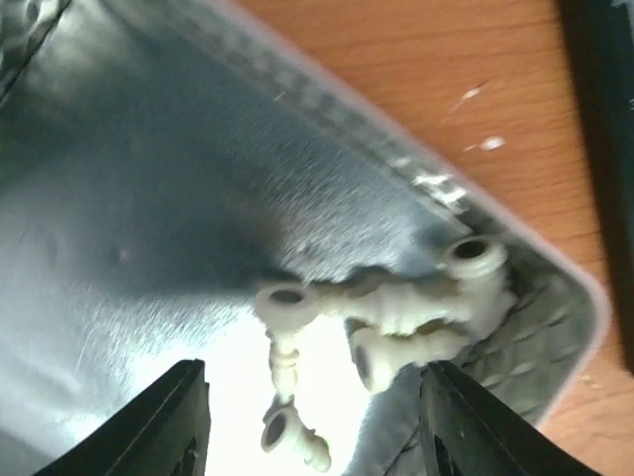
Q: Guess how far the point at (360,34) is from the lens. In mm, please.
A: 151
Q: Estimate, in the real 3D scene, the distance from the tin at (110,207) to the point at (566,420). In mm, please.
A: 174
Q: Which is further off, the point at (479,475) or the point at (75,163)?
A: point at (75,163)
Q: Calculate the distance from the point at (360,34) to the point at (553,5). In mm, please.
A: 67
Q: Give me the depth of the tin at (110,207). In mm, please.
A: 148
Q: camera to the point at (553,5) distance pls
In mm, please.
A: 155
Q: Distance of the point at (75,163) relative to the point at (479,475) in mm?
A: 138
